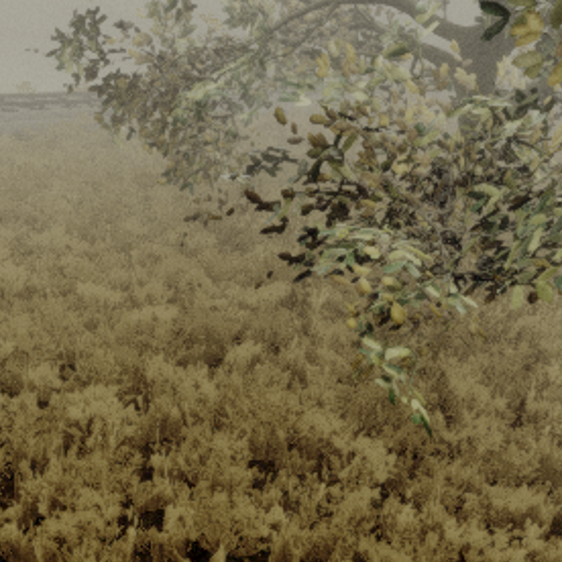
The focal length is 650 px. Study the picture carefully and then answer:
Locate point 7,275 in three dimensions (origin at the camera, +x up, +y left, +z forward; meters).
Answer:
(0.05, 3.50, 8.00)

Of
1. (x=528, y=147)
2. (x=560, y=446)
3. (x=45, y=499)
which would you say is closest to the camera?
(x=45, y=499)

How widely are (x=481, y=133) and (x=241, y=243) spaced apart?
556cm

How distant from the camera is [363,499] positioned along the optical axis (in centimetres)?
519

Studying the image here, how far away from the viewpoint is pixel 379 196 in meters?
5.65

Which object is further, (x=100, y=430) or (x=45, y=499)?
(x=100, y=430)

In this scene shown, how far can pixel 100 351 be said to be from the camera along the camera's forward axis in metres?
6.23

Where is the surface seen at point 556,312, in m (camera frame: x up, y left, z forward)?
(-0.52, -3.57, 9.32)

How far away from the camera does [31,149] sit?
1510 cm

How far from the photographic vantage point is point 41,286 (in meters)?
8.80

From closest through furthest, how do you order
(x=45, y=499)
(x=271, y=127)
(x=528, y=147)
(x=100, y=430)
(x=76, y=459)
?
1. (x=45, y=499)
2. (x=76, y=459)
3. (x=100, y=430)
4. (x=528, y=147)
5. (x=271, y=127)

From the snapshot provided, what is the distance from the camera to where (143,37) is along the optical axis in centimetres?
975

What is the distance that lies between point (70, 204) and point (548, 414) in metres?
8.67

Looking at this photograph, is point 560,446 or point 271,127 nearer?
point 560,446

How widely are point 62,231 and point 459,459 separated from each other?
6.82m

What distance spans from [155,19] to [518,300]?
7.68 meters

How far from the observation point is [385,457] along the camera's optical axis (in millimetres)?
5538

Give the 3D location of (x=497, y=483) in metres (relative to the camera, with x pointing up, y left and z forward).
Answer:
(-1.89, -1.95, 6.06)

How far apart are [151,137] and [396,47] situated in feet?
17.2

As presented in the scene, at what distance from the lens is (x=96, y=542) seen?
4.21 m

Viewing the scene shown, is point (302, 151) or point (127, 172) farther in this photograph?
point (302, 151)

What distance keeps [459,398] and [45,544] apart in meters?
4.41
